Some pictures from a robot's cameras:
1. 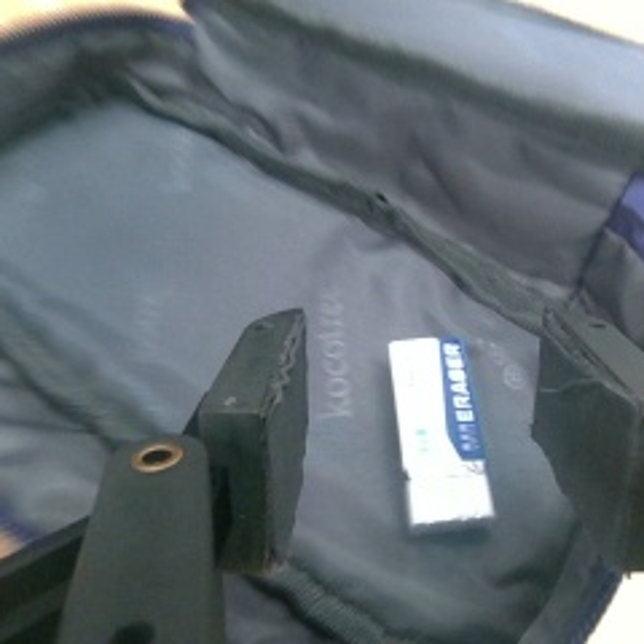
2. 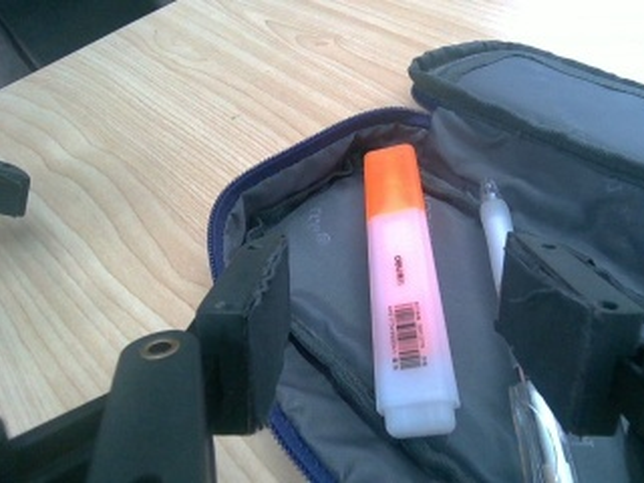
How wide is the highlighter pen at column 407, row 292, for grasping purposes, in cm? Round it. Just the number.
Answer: 2
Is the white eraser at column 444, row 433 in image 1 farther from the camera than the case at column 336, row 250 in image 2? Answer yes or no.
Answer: no
